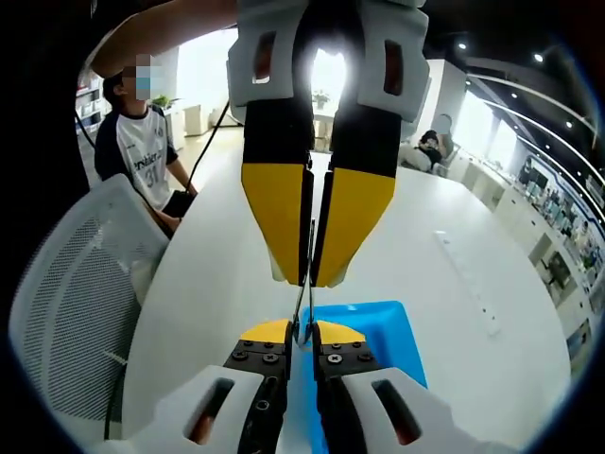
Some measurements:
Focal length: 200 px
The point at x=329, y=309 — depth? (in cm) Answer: Approximately 19.8 centimetres
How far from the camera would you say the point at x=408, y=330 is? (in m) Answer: Approximately 0.183 metres
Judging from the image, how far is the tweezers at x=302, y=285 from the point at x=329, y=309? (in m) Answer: Approximately 0.135 metres
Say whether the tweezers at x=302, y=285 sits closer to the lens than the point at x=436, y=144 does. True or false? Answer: True
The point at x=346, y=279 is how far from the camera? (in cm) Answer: Approximately 29.7 centimetres
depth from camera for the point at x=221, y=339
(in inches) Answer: Approximately 7.9 inches
